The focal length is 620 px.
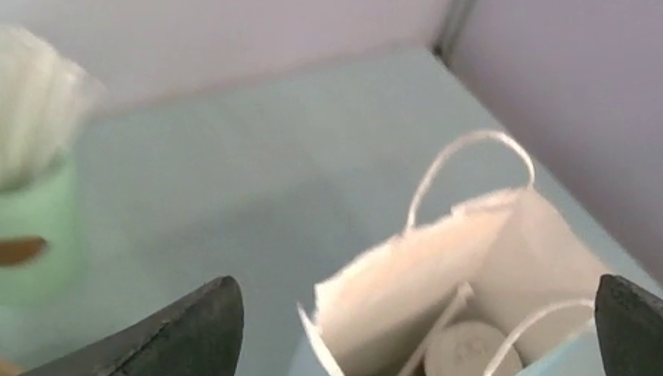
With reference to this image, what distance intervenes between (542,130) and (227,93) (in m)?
0.49

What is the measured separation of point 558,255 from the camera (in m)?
0.47

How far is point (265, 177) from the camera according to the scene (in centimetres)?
79.3

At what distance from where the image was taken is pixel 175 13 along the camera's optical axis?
2.488 ft

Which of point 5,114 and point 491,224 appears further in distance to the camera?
point 5,114

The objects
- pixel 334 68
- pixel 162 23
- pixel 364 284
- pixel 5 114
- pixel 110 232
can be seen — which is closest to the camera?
pixel 364 284

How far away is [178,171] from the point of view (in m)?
0.77

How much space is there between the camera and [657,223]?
857 millimetres

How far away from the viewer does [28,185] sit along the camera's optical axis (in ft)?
1.90

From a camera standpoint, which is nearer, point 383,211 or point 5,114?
point 5,114

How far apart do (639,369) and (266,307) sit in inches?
22.99

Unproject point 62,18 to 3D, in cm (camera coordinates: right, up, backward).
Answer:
(-27.0, 17.3, -68.8)

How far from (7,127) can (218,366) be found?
49.5 cm

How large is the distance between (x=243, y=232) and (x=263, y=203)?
0.05m

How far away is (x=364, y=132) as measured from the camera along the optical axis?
34.99 inches

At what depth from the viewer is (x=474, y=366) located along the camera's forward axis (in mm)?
518

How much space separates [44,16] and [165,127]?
0.19 m

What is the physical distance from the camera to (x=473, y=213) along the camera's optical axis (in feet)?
1.54

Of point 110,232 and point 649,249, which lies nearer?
point 110,232

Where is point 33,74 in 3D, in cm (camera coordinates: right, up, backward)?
(-23.6, 9.0, -54.2)

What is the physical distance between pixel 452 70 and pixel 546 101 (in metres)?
0.21

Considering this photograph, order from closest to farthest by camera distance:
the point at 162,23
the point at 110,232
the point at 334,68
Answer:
the point at 110,232 → the point at 162,23 → the point at 334,68

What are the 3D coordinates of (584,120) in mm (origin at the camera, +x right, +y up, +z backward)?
(387, 104, -910)
